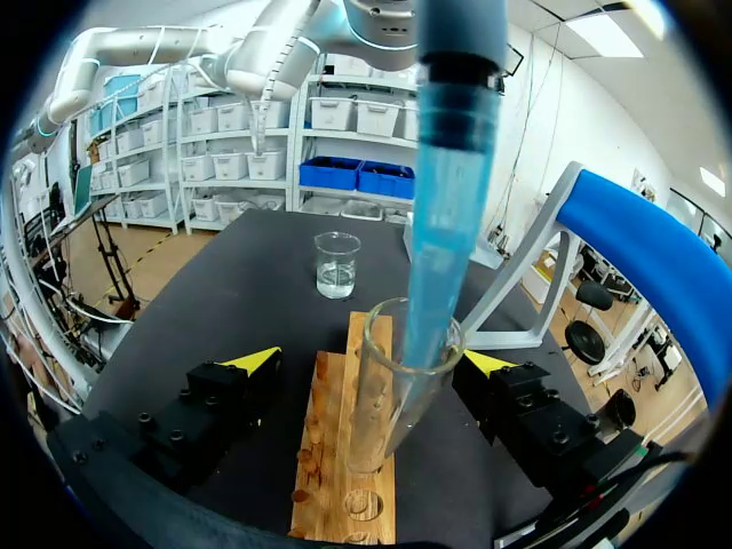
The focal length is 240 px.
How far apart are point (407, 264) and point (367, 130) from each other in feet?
4.322

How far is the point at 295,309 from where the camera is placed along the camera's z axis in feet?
1.084

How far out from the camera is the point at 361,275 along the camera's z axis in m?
0.423

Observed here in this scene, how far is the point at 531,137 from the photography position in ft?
5.992

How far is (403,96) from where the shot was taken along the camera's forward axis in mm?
1625

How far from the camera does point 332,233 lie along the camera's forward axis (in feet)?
1.174

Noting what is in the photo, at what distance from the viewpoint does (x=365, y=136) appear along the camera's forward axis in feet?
4.794

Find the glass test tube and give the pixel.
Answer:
(395, 390)

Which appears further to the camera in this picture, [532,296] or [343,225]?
[532,296]

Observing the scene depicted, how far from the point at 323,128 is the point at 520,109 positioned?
6.373ft

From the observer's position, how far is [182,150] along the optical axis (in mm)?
1571

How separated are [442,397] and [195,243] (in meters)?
2.323

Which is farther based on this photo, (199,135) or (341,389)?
(199,135)

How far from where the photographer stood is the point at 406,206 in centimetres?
219.2

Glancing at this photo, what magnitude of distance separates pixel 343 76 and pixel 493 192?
70.62 inches

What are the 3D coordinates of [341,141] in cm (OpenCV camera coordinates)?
(-27.0, -114.4, 196.8)

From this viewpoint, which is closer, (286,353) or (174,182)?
(286,353)

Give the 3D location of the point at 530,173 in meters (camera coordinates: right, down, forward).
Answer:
(1.703, -1.009, 2.035)
